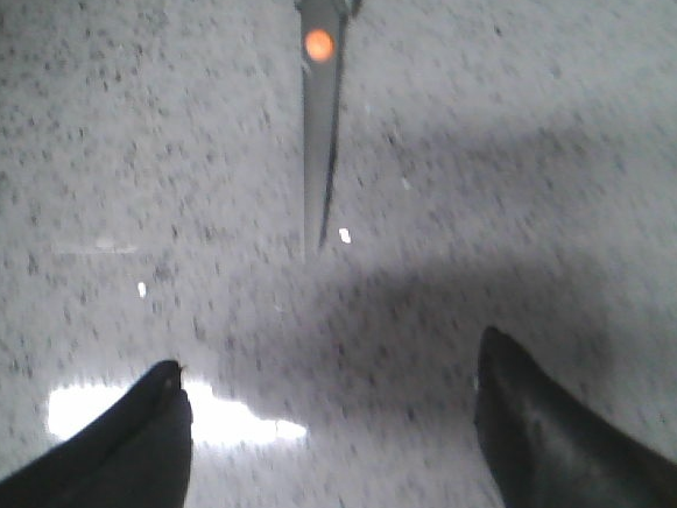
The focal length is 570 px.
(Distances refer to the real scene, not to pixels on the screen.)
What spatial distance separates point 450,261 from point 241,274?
0.262 ft

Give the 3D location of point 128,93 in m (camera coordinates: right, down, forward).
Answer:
(-0.082, -0.063, 0.224)

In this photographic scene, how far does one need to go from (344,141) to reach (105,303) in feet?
0.36

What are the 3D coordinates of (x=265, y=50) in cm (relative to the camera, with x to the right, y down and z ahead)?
(-2.9, -8.1, 22.7)

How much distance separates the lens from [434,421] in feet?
0.70

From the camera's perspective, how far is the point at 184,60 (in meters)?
0.23

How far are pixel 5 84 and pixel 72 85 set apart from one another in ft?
0.09

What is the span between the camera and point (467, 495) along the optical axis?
212 mm

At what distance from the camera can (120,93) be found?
0.22 meters

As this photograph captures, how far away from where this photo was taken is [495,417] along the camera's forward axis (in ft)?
0.35

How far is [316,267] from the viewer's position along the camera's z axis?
0.22 metres

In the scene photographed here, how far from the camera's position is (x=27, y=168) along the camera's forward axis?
0.722ft

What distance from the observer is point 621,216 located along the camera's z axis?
0.731ft

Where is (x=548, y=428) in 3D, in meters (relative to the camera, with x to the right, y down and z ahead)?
(0.031, 0.026, 0.086)

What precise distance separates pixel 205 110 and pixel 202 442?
0.13m

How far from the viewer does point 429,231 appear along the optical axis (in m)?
0.22

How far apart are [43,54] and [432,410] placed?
0.20 meters

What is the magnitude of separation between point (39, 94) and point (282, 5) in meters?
0.10
